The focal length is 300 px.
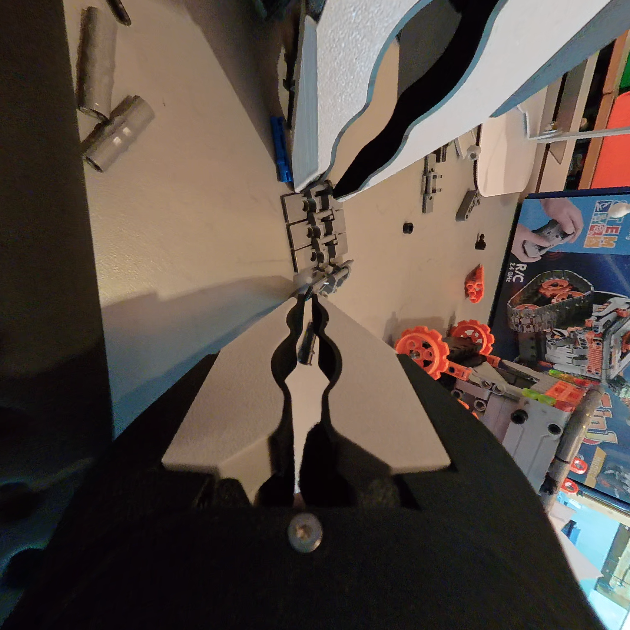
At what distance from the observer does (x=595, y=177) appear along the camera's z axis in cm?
133.0

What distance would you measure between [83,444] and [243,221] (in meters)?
0.095

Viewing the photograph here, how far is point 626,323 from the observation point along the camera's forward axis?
0.311 meters

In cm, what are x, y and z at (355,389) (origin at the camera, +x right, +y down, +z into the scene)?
(1.1, 2.1, 8.2)

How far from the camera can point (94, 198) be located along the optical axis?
0.090 metres

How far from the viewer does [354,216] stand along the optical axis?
17.3 centimetres

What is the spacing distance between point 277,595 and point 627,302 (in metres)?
0.422

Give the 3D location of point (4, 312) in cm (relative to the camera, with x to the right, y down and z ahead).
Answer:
(-7.2, -0.1, 6.7)

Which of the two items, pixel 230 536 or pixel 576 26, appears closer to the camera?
pixel 230 536

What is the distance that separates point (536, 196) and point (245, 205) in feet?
1.247

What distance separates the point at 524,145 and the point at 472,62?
0.324 m

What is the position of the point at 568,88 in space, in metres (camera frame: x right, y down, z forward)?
(0.331, -0.296, 0.412)

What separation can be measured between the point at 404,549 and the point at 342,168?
6.29 inches

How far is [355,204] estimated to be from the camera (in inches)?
6.72

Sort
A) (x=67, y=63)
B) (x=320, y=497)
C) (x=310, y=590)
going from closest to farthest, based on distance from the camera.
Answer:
1. (x=310, y=590)
2. (x=67, y=63)
3. (x=320, y=497)

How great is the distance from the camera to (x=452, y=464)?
64 mm

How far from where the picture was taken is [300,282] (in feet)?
0.503

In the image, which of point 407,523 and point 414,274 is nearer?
point 407,523

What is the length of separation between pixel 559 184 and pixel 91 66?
63.4 cm

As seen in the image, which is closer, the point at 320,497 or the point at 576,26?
the point at 576,26

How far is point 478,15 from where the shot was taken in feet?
0.272

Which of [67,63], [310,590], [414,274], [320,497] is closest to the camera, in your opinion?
[310,590]

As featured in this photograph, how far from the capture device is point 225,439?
0.220 feet
